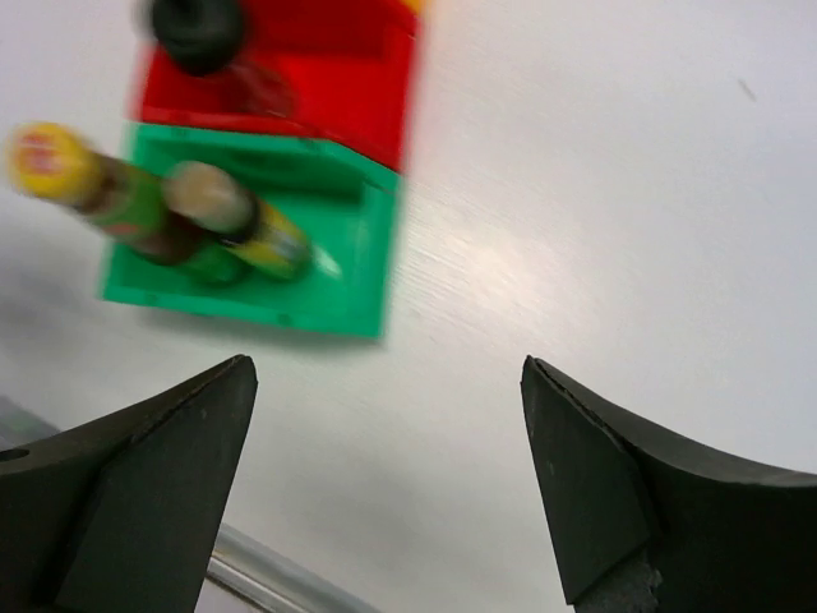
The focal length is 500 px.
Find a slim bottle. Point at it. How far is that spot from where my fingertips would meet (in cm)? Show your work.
Where the fingertips would meet: at (387, 369), depth ~ 14.9 cm
Slim bottle: at (52, 165), depth ~ 20.8 cm
Ahead = object depth - fingertip depth = 20.8 - 14.9 = 5.9 cm
Right of the fingertips ~ -14.4 cm
Down from the fingertips ~ -7.9 cm
Distance = sqrt(ahead**2 + right**2 + down**2) = sqrt(5.9**2 + (-14.4)**2 + (-7.9)**2) = 17.5 cm
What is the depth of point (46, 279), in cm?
40.5
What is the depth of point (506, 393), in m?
0.374
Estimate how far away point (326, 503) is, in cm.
37.5
